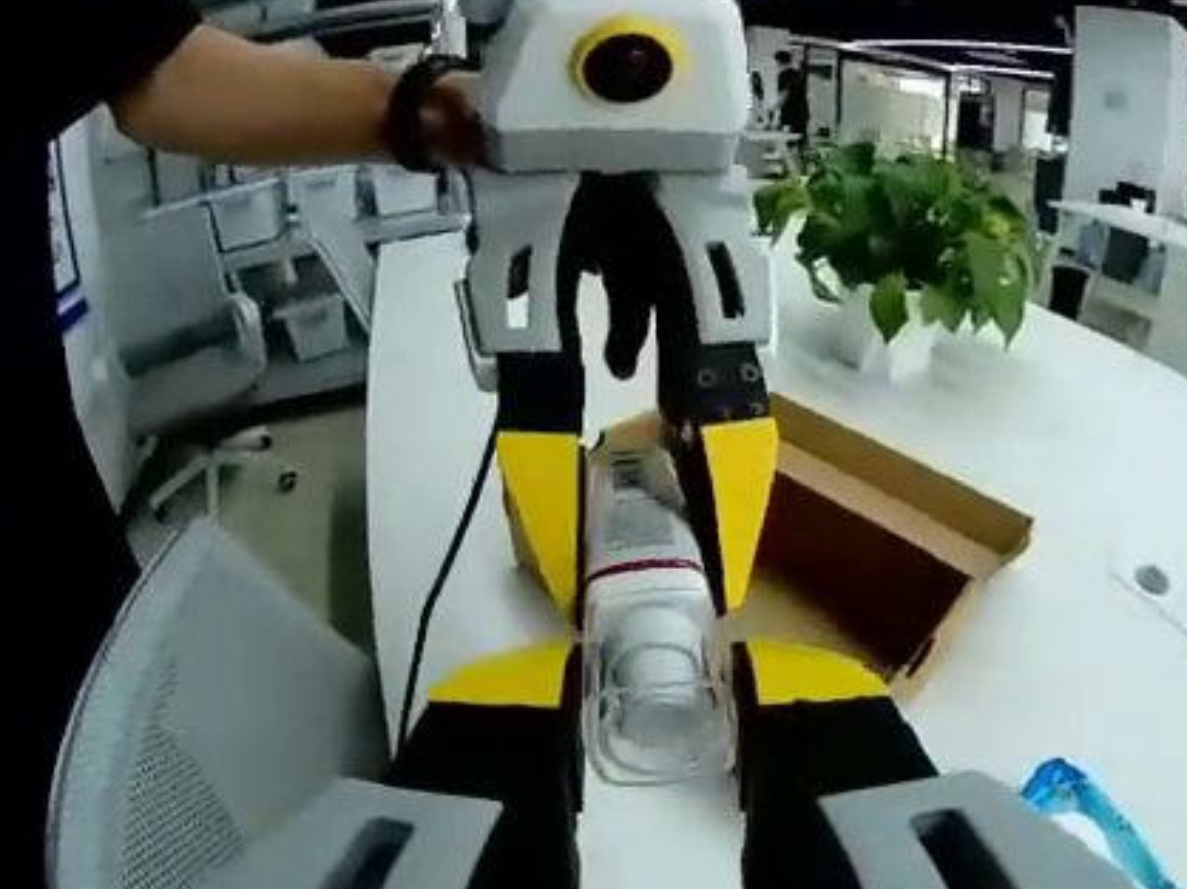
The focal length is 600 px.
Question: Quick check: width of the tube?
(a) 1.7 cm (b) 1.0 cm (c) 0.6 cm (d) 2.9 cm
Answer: d

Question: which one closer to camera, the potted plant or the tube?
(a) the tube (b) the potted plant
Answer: a

